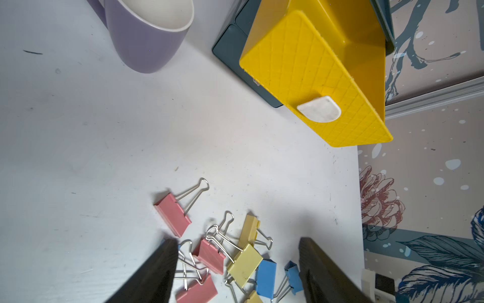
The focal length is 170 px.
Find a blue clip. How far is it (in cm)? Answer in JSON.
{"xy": [266, 272], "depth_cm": 29.7}
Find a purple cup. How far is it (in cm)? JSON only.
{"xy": [148, 25], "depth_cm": 15.9}
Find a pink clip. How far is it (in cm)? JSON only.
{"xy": [174, 215], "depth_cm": 22.8}
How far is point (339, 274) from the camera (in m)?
0.067
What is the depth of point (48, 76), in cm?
18.6
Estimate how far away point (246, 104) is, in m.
0.360
